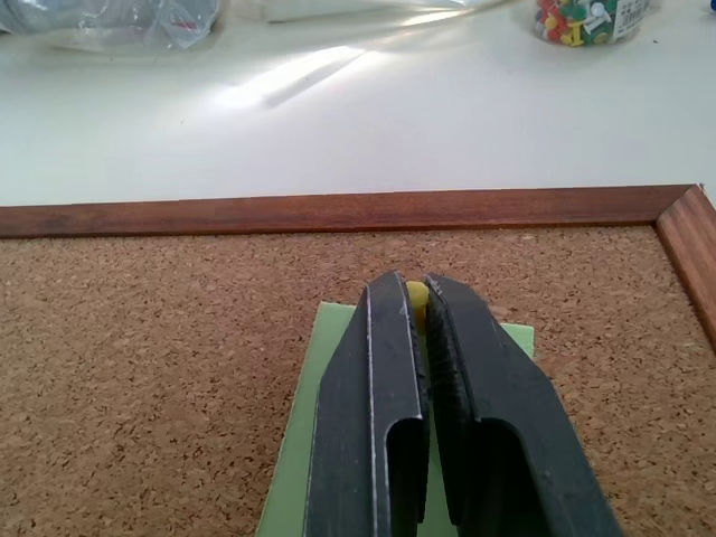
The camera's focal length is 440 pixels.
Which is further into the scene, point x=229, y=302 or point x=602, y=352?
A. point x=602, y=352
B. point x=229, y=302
B. point x=229, y=302
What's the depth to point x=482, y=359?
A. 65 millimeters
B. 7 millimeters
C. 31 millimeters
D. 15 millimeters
A. 65 millimeters
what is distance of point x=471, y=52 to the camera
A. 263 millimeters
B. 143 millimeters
A. 263 millimeters
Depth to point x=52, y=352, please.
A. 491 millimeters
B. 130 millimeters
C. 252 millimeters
B. 130 millimeters
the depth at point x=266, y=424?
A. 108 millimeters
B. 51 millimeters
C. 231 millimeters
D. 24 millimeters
A. 108 millimeters
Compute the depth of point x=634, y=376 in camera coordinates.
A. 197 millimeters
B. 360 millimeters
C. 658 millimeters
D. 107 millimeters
D. 107 millimeters
